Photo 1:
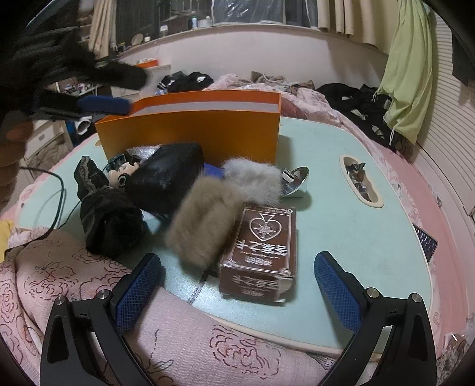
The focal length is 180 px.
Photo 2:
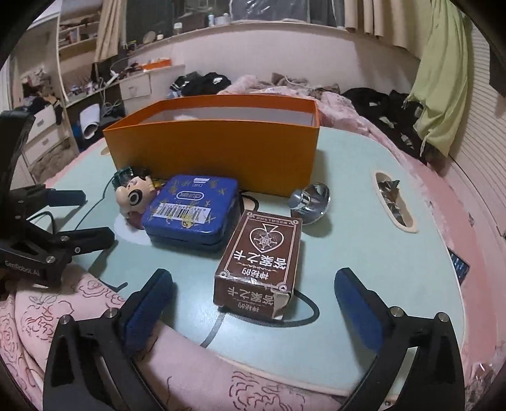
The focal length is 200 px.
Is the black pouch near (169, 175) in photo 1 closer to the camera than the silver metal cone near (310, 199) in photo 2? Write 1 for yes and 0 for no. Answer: 1
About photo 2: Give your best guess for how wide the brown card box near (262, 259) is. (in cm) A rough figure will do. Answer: 4
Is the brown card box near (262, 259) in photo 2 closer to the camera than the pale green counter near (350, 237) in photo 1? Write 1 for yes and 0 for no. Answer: 1
